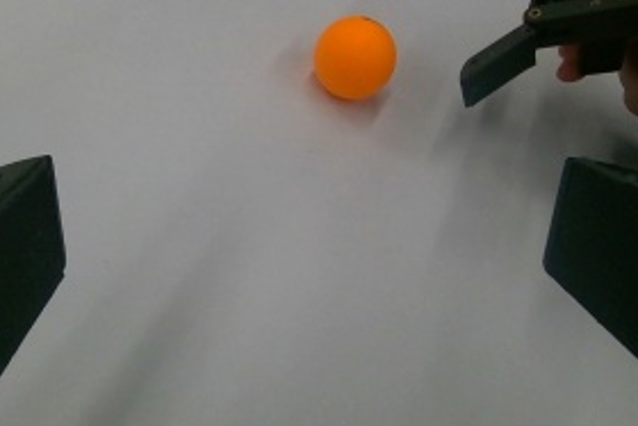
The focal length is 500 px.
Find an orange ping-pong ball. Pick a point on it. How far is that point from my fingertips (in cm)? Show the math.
Where the fingertips would meet: pixel (295, 194), depth ≈ 11.2 cm
Orange ping-pong ball: pixel (356, 51), depth ≈ 22.8 cm
Forward = object depth - fingertip depth = 22.8 - 11.2 = 11.6 cm
Right of the fingertips ≈ 3.9 cm
Down from the fingertips ≈ -5.9 cm
Distance = sqrt(forward^2 + right^2 + down^2) = sqrt(11.6^2 + 3.9^2 + (-5.9)^2) = 13.6 cm
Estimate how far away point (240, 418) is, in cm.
15.8
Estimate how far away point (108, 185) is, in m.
0.19
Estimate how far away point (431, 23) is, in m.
0.31
